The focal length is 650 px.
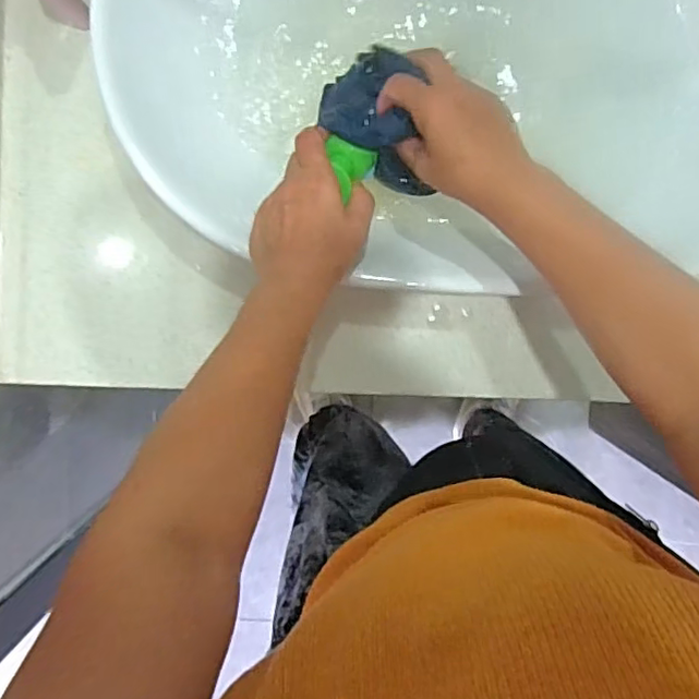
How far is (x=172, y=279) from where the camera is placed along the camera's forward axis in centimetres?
56.4

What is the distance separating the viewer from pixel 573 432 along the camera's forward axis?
129.9 centimetres

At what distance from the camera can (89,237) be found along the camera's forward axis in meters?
0.556

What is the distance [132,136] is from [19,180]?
0.421ft

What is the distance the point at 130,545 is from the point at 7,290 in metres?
0.347

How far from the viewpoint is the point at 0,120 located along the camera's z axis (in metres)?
0.544

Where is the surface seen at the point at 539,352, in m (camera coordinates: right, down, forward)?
(0.170, 0.000, 0.556)

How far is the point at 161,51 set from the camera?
1.652 ft

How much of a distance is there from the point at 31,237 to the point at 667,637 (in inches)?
21.16

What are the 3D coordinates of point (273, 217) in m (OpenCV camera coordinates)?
(-0.052, -0.098, 0.465)

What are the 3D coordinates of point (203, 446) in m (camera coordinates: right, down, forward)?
(-0.071, 0.047, 0.338)

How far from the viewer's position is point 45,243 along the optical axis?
0.558m

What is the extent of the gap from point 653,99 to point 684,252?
145mm

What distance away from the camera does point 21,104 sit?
547mm

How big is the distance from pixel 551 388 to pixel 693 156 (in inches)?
9.86

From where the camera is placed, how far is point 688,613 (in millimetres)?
252

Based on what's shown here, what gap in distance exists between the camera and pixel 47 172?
0.552 metres
